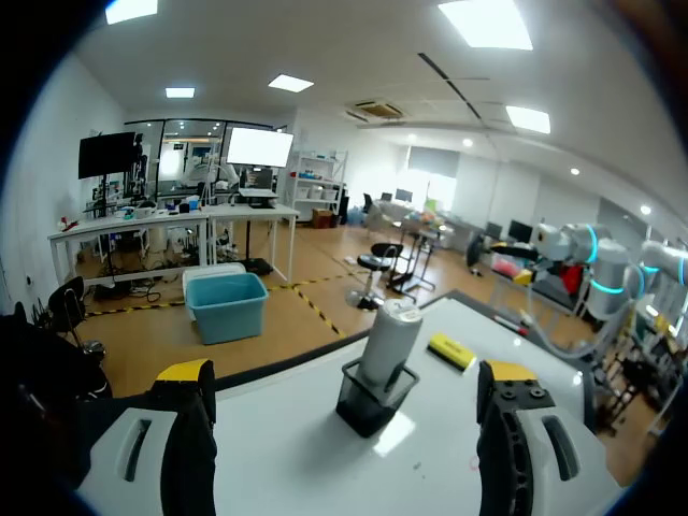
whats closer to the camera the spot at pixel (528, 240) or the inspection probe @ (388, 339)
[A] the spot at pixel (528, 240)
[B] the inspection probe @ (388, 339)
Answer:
B
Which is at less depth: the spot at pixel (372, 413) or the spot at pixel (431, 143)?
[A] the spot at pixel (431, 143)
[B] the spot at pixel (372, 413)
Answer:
B
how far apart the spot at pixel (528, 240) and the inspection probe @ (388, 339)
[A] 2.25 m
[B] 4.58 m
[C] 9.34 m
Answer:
B
